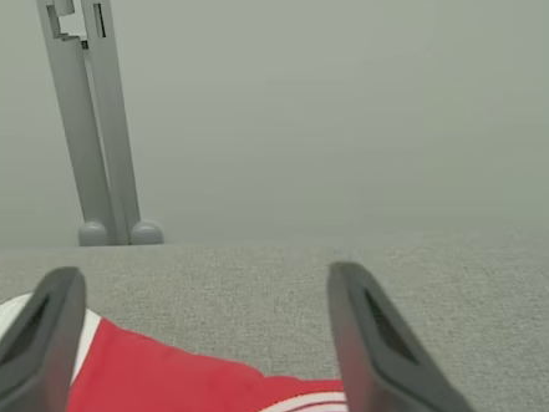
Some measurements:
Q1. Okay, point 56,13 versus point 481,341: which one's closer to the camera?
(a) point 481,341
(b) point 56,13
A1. a

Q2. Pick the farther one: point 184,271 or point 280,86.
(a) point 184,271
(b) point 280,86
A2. b

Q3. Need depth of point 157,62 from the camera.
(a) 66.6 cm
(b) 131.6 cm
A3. a

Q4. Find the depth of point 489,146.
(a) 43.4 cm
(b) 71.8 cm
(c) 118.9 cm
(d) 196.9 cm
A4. b

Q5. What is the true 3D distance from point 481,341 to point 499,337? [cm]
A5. 1.2 cm.

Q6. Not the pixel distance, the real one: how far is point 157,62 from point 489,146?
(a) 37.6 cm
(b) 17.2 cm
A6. a

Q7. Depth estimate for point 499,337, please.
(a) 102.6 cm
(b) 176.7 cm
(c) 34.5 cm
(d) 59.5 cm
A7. c

